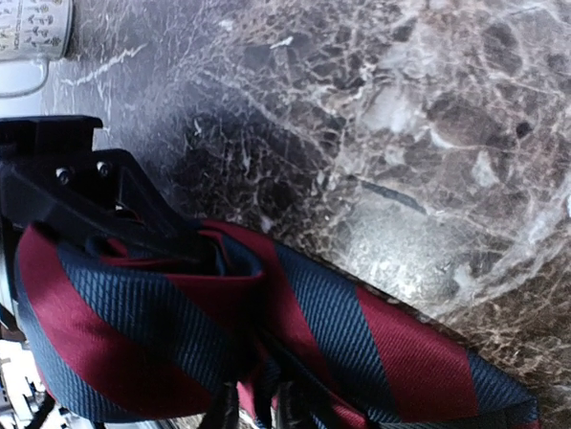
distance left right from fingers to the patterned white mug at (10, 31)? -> 10.1in to the left
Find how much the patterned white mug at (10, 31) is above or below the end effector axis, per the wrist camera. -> 6.9in up
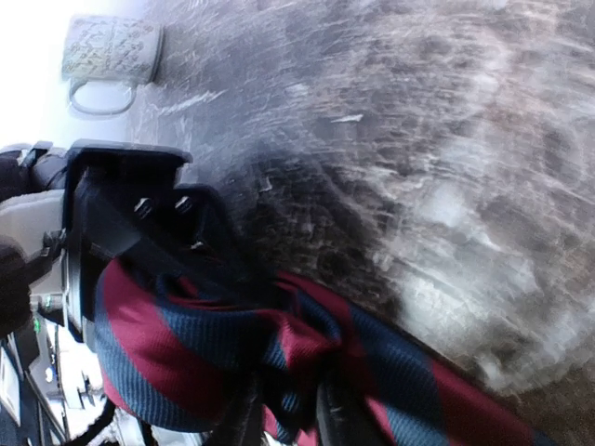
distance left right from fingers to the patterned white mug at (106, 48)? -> 8.1in to the left
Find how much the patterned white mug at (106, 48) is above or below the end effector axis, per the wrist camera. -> 5.7in up
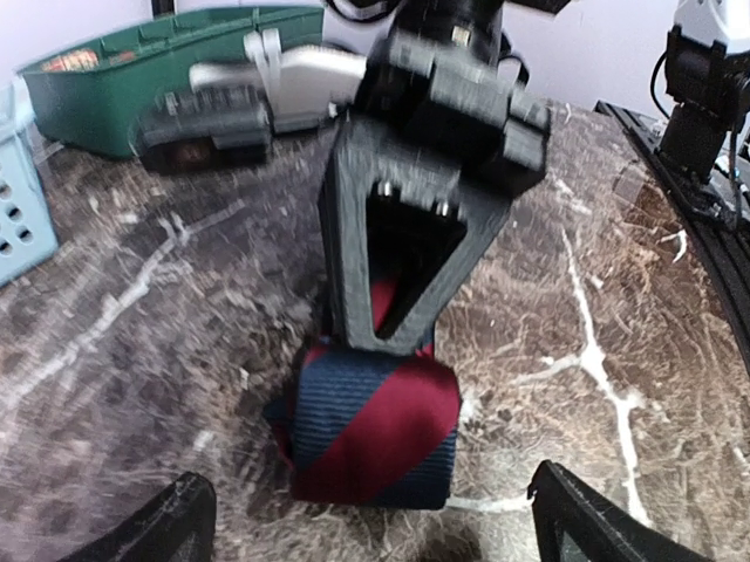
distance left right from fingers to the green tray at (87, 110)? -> 8.8in to the left
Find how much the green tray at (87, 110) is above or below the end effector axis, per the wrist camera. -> 4.4in up
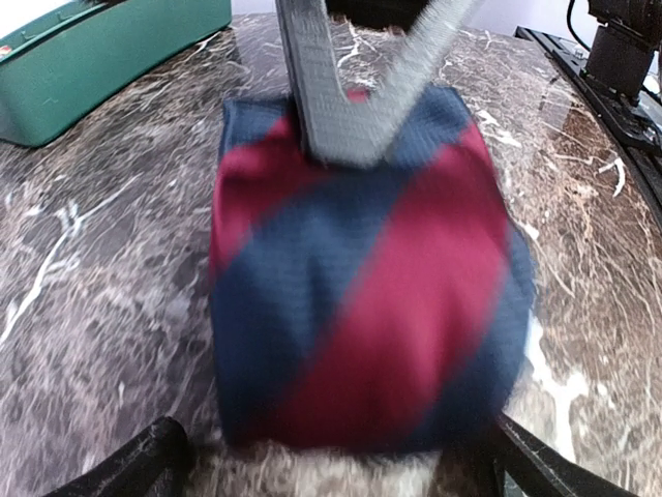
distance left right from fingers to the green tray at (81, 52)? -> 7.5in to the left
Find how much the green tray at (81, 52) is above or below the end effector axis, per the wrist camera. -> 5.7in up
